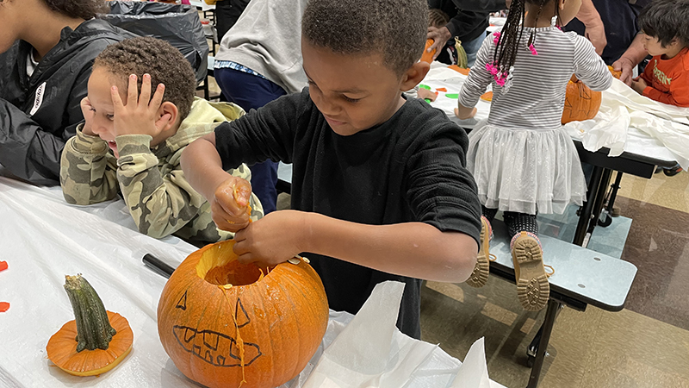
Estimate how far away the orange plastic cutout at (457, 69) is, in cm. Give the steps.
Opposite edges: (447, 66), (469, 72)
Real span across the view: about 13.4 cm
Span in pixels = sqrt((469 - 447)^2 + (72 - 66)^2) = 23 px
Focal length: about 480 px
Depth = focal length * real span / span in pixels = 480 * 13.4 / 23 = 279.7 cm
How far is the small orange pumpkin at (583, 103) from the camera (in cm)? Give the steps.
Opposite edges: (574, 76), (574, 121)
Real span across the view: about 20.1 cm
Span in pixels = 121 - 76 = 45 px
Depth = focal length * real span / span in pixels = 480 * 20.1 / 45 = 214.4 cm
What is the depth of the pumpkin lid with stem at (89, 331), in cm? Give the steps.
Opposite edges: (81, 274), (81, 377)
Real span across the view: about 16.7 cm
Span in pixels = 377 - 274 = 103 px
Depth = focal length * real span / span in pixels = 480 * 16.7 / 103 = 77.8 cm
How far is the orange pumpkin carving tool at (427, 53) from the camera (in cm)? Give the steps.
Opposite edges: (433, 39), (425, 62)
Real span across the view: about 13.7 cm
Span in pixels = sqrt((433 - 425)^2 + (62 - 39)^2) = 24 px
Depth = focal length * real span / span in pixels = 480 * 13.7 / 24 = 274.0 cm
